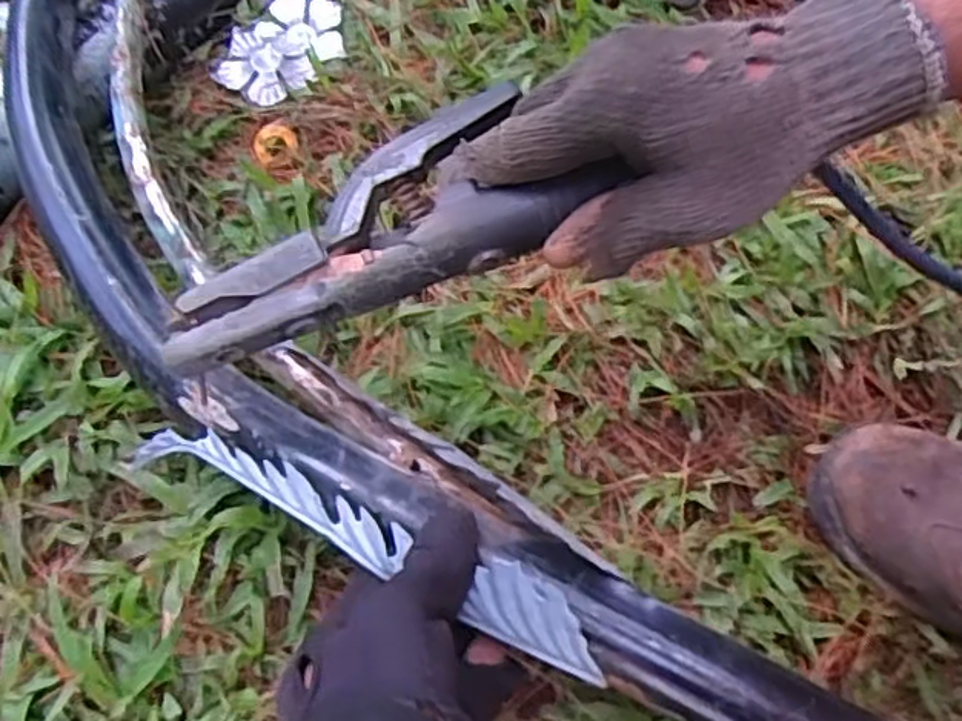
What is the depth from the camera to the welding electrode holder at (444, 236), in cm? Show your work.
Edges: (165, 362), (630, 174)
Actual span parallel to the image plane ≈ 22.0 cm
Span in the image = √((630 - 165)² + (362 - 174)²) = 502 px
Focal length ≈ 910 px
Depth = focal length · actual span / span in the image = 910 · 22.0 / 502 = 39.9 cm
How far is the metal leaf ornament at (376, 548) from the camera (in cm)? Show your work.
Edges: (139, 445), (599, 665)
Actual span parallel to the image plane ≈ 24.8 cm
Span in the image = √((599 - 139)² + (665 - 445)²) = 510 px
Depth = focal length · actual span / span in the image = 910 · 24.8 / 510 = 44.3 cm
